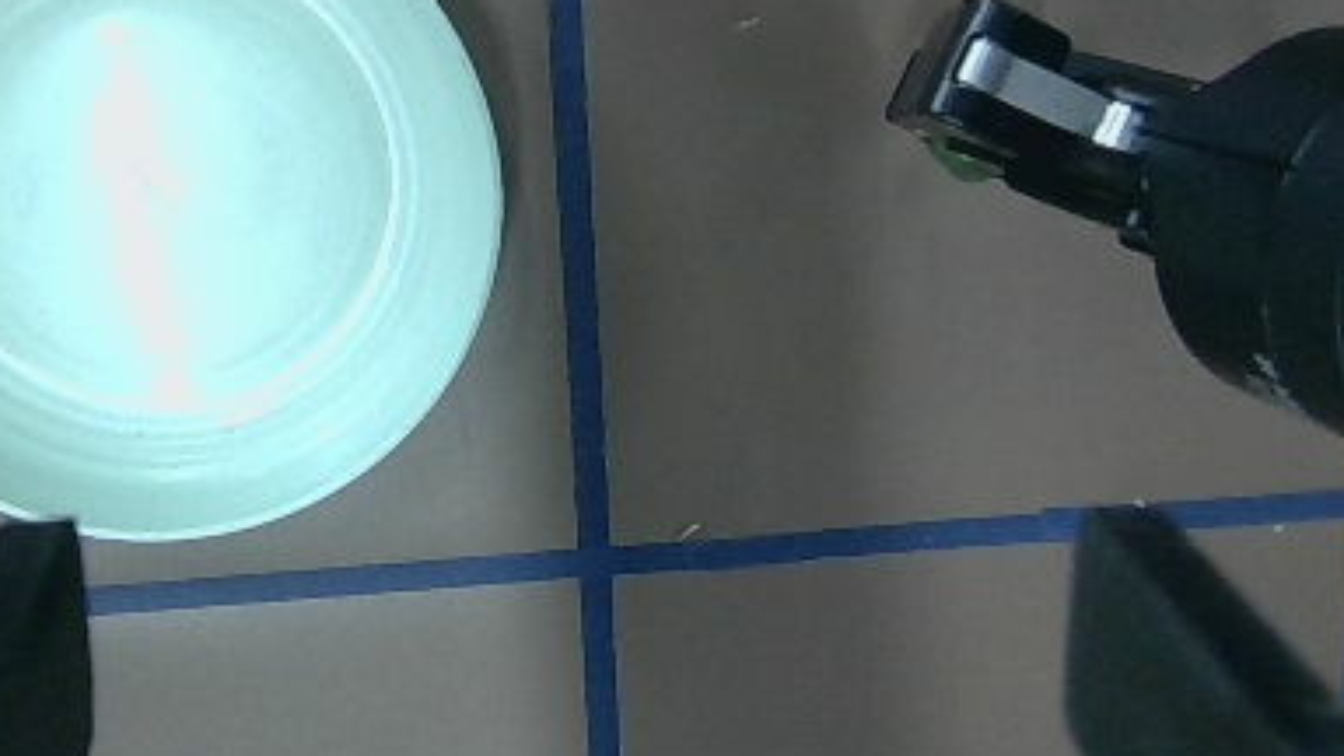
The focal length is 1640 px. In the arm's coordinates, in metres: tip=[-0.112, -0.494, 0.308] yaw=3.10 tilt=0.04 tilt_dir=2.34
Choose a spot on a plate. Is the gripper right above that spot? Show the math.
Plate: pixel (138, 155)
Going straight down, the gripper lands at: (491, 36)
Error right in the image: about -0.100 m
Error up in the image: about -0.031 m
Image right, in the arm's axes = (cos(yaw), sin(yaw)) = (cos(3.10), sin(3.10)) = (-0.999, 0.042)
Image up, in the arm's axes = (-sin(yaw), cos(yaw)) = (-0.042, -0.999)
Move = error right * image right + error up * image up = -0.100 * (-0.999, 0.042) + (-0.031) * (-0.042, -0.999) = (0.101, 0.027) m
New position = tip + move = (-0.112, -0.494) + (0.101, 0.027) = (-0.011, -0.467) m
Distance to move = sqrt(0.101^2 + 0.027^2) = 0.105 m
Lined up (within 0.02 m)? 0.105 >= 0.02, so no
